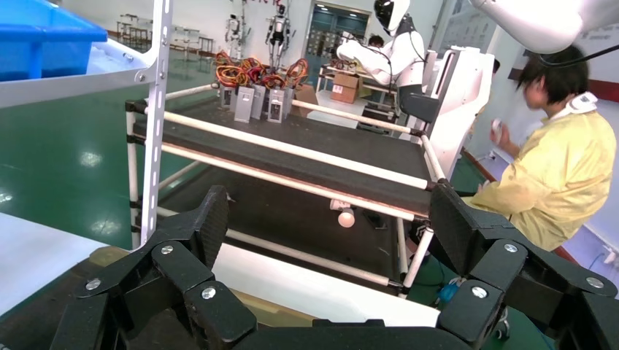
- sensor-to-surface at x=533, y=31 distance (millimetres): 477
- the surface at x=215, y=149 depth estimate (millimetres): 990
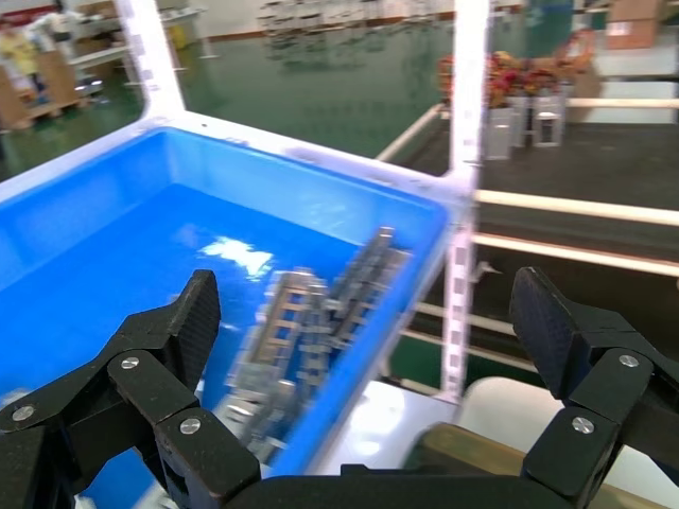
- sensor-to-surface at x=501, y=75 distance (millimetres): 1269
- the surface at x=566, y=183 depth estimate (millimetres): 1104
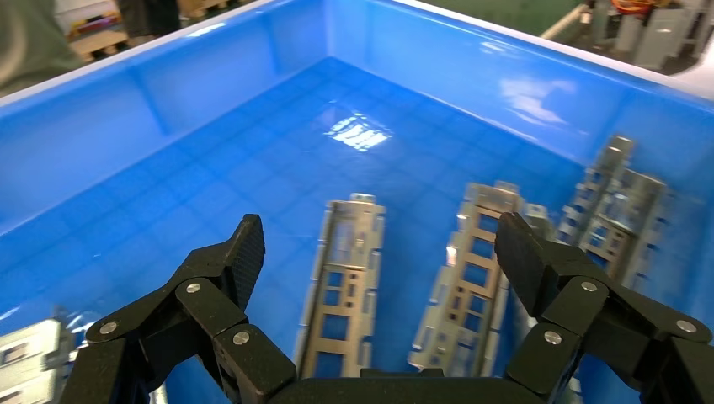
- sensor-to-surface at x=331, y=56 distance (millimetres): 391
- the surface at x=142, y=288 depth estimate (millimetres): 220
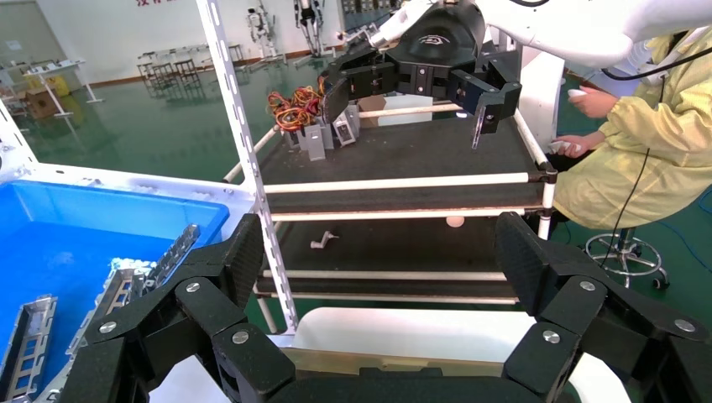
- sensor-to-surface at x=238, y=252 distance (millimetres): 127
- the surface at x=199, y=241 depth estimate (millimetres): 497
